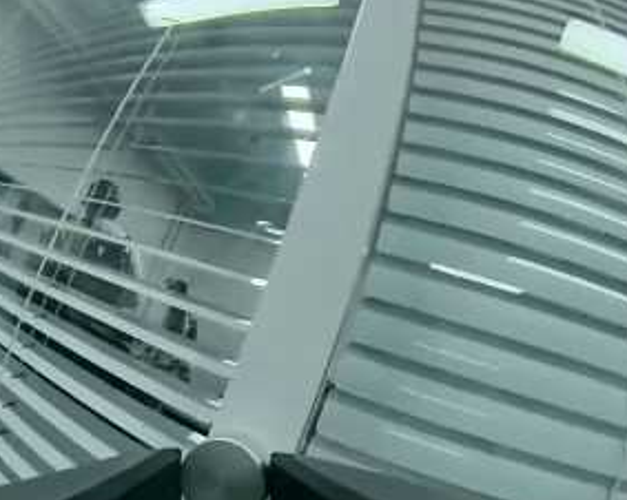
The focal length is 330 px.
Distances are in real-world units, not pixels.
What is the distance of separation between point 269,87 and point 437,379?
0.185 m

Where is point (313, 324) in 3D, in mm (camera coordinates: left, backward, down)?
(0, -116, 26)

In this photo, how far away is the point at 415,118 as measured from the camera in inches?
6.70

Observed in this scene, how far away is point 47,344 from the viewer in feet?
0.512

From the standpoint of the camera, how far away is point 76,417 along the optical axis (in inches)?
5.42

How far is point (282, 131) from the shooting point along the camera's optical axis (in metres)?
0.187

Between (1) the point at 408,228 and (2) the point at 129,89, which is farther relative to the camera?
(2) the point at 129,89

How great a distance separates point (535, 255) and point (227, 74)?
0.206m

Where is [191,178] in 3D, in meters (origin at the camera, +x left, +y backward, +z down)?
(0.069, -0.185, -0.043)

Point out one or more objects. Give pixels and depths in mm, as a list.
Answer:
- round metal knob (227, 481): 92 mm
- upright post (344, 167): 139 mm

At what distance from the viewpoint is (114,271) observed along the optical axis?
16.9cm

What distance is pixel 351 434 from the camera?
0.395 feet

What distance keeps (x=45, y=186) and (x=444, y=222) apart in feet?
0.872

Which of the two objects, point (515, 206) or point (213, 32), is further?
point (213, 32)

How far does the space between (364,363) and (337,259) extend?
0.044 m

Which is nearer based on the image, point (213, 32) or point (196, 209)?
point (196, 209)

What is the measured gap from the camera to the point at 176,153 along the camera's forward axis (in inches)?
7.62

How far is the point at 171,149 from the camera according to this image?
196 millimetres
